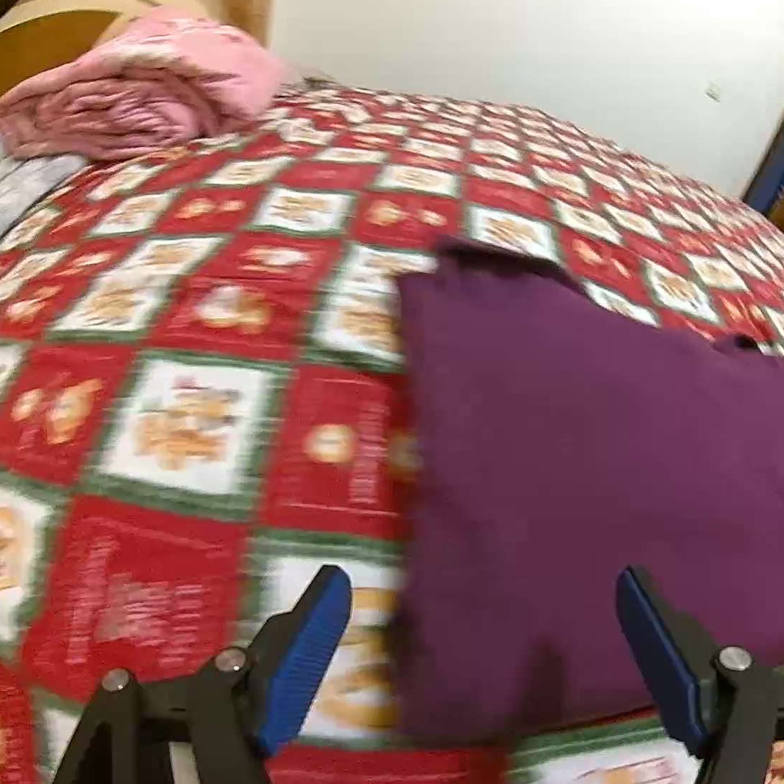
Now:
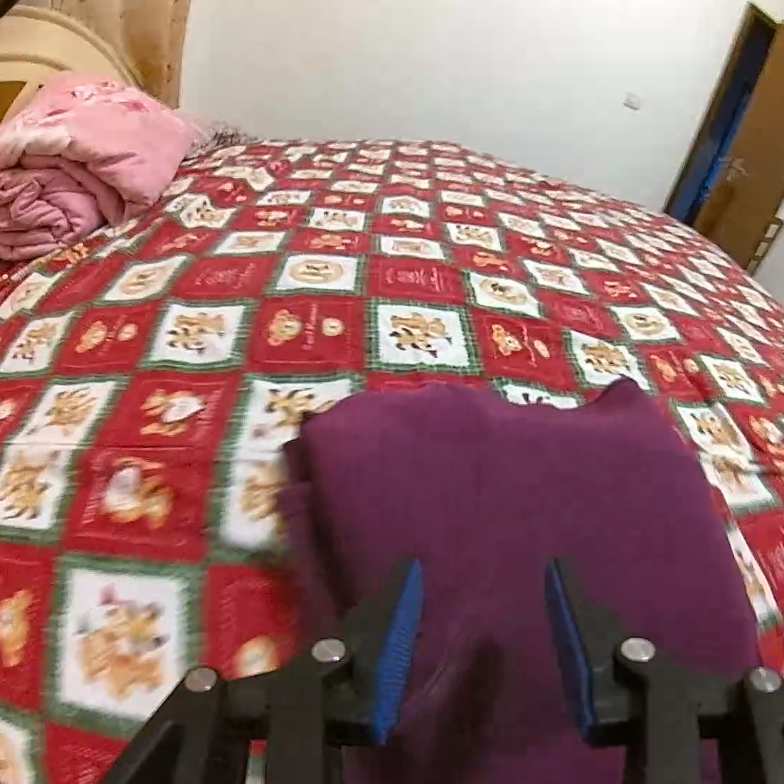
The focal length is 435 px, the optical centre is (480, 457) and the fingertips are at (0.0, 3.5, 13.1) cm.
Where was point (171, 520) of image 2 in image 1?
[266, 329]
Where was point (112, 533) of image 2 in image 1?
[202, 334]
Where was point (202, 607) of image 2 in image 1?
[285, 396]
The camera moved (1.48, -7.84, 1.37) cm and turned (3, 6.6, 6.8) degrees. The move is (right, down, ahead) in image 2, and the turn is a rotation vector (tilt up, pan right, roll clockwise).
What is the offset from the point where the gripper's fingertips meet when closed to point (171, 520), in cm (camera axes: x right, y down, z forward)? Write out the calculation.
In image 1: (266, 329)
Lens distortion: too large to triangulate
Depth by eye ≈ 18.8 cm
Right of the camera ≈ -16.5 cm
Down from the camera ≈ 3.4 cm
Offset = (right, down, depth) - fingertips = (-16.5, 3.4, 18.8) - (0.0, 3.5, 13.1) = (-16.5, -0.1, 5.7) cm
Between the fingers? no
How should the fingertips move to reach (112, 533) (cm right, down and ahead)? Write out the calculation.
In image 1: (202, 334)
Lens distortion: too large to triangulate
Depth by eye ≈ 16.8 cm
Right of the camera ≈ -19.7 cm
Down from the camera ≈ 4.0 cm
Offset = (right, down, depth) - fingertips = (-19.7, 4.0, 16.8) - (0.0, 3.5, 13.1) = (-19.7, 0.5, 3.7) cm
Between the fingers? no
